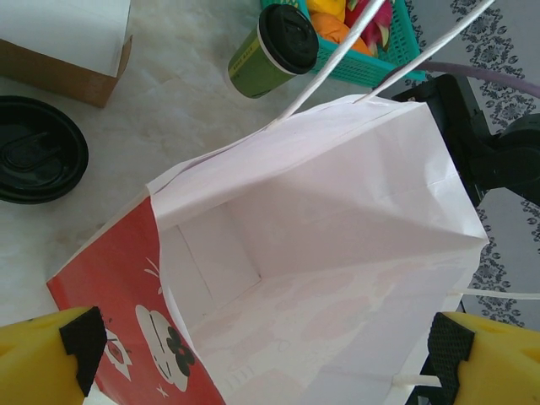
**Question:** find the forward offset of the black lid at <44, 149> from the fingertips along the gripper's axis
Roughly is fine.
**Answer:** 21 cm

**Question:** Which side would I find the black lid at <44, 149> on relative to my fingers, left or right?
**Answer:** left

